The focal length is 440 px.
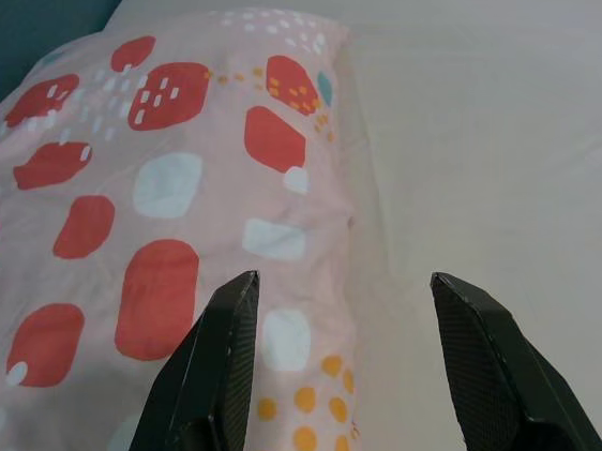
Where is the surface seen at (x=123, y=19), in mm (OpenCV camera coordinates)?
(-299, -347, 727)

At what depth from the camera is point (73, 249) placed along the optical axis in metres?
0.27

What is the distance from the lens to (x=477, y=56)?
1.794 ft

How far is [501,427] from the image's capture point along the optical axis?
73 mm

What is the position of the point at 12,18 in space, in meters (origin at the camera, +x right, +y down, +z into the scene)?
(-0.337, -0.241, 0.506)

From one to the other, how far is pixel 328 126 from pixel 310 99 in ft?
0.10

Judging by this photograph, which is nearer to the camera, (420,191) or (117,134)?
(117,134)

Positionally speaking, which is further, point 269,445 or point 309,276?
point 309,276

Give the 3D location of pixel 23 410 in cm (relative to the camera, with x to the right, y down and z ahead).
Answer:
(-13.8, 9.2, 21.4)

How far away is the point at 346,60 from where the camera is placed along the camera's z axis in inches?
22.21

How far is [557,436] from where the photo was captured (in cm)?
6.5

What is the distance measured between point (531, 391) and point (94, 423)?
0.674 ft

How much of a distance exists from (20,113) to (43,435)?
0.27 meters

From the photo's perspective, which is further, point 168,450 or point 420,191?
point 420,191

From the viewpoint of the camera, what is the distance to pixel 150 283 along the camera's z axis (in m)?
0.25

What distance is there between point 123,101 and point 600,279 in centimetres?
41.4

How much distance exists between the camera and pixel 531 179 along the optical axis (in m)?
0.41

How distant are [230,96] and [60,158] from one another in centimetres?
13.5

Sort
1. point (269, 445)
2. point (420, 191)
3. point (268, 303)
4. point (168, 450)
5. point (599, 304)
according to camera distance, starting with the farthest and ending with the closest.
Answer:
point (420, 191) → point (599, 304) → point (268, 303) → point (269, 445) → point (168, 450)

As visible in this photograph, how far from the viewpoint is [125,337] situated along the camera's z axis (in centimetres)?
23.1

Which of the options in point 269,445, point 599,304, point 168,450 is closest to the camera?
point 168,450

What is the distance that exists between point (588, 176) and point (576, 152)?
0.109 ft

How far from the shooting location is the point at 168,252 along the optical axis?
10.22 inches
